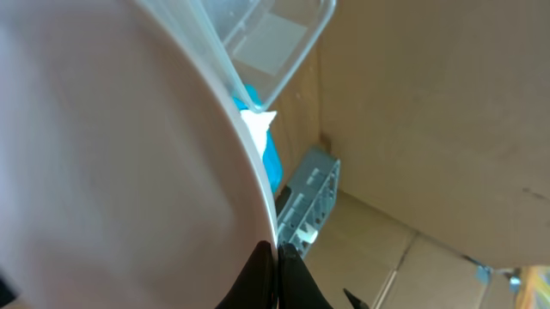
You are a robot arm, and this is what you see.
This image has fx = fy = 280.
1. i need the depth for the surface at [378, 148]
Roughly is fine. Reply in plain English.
The range from the camera to the surface at [378, 148] is 0.82m.
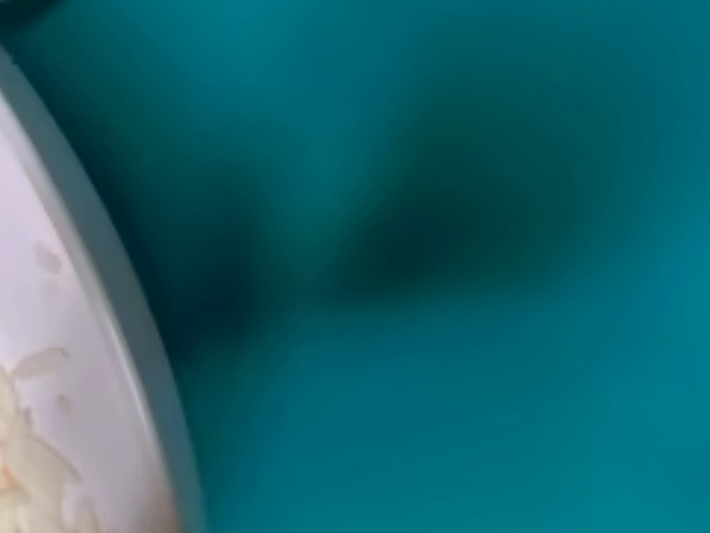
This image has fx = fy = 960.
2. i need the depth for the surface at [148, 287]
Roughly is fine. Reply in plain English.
The range from the camera to the surface at [148, 287] is 0.14m.
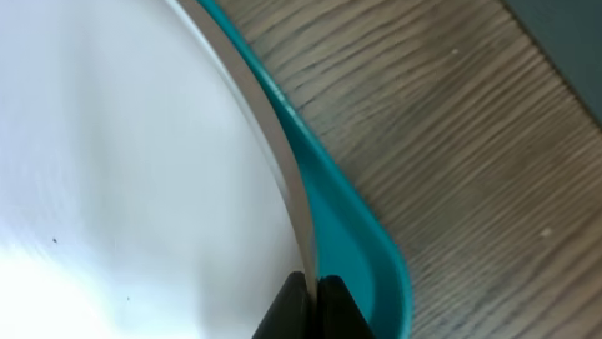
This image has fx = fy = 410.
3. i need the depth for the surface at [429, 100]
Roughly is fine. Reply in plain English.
The range from the camera to the surface at [429, 100] is 0.18m.
